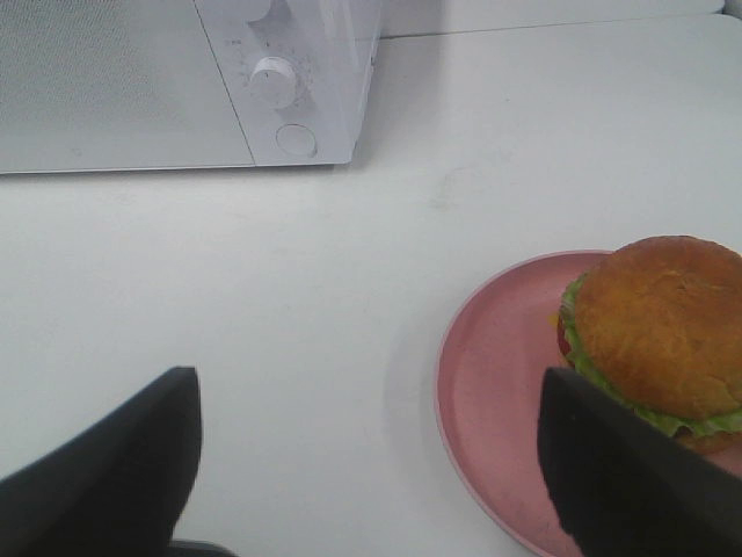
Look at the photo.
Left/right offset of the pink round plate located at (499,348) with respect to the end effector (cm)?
right: 9.3
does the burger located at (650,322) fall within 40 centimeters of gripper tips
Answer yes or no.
Yes
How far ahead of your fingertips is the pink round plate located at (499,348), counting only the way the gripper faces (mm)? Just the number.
246
